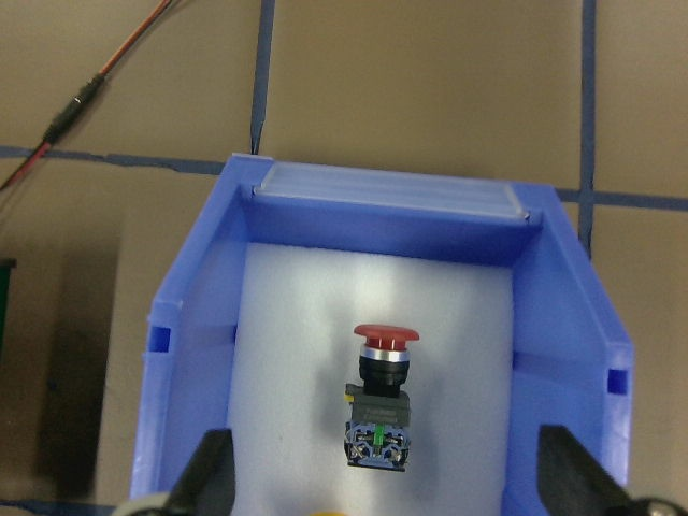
Along where the gripper points, the separation between its tips and the red-capped button @ (383, 338) is 0.12 metres.
